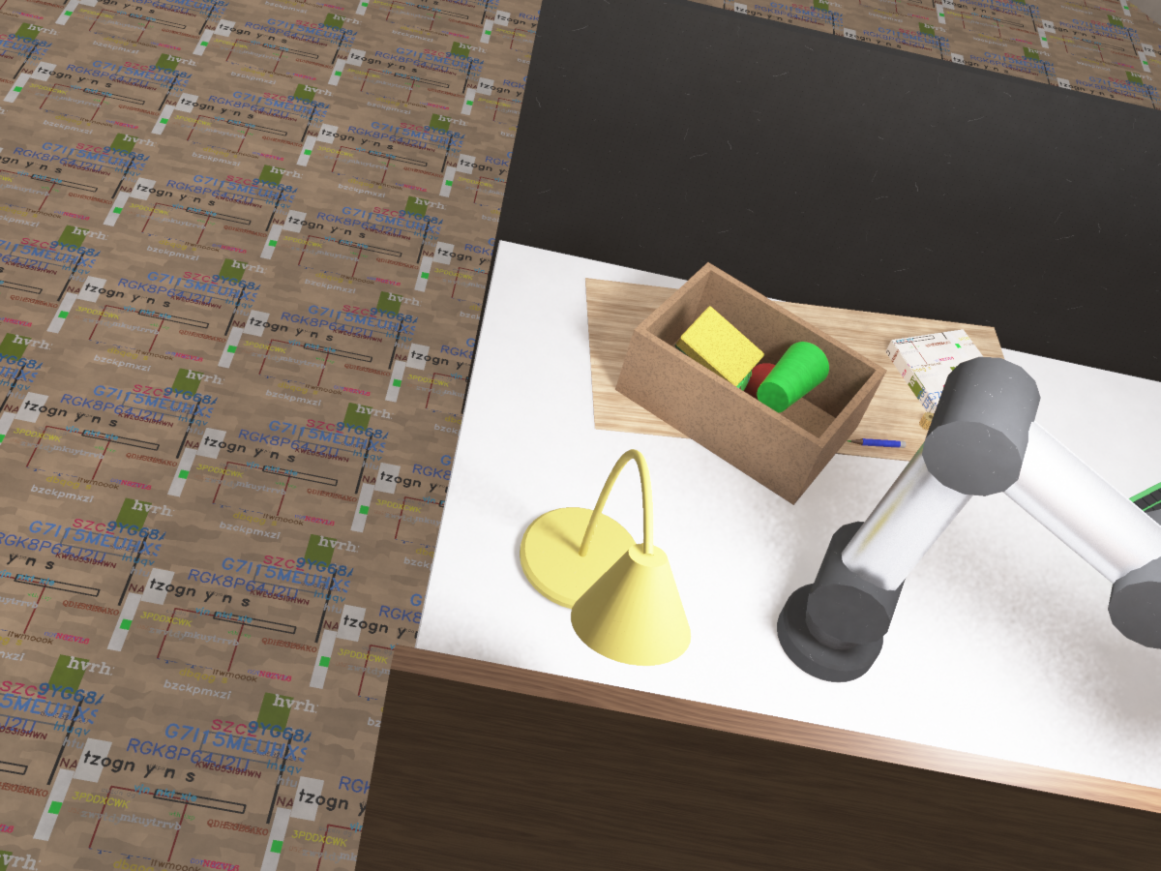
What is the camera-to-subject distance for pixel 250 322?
294.9cm

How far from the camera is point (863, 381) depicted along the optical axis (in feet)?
6.294

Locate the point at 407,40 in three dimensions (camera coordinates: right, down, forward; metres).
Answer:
(-0.477, -1.091, 3.772)

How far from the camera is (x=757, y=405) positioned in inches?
70.92

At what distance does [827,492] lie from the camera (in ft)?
6.208

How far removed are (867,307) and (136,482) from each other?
1429mm

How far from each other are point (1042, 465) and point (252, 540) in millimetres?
1628

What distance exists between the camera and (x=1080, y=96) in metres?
2.217

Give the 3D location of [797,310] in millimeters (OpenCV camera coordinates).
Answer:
(339, -196, 2134)

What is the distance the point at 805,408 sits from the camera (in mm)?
1985

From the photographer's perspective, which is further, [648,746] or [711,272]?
[711,272]

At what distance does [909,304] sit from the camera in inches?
100.88

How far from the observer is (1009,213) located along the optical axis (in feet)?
7.845

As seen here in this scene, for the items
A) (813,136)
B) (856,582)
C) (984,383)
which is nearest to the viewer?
(984,383)

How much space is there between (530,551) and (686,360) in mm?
344

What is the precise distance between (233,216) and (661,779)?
244.2 cm

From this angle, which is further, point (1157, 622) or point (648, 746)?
point (1157, 622)
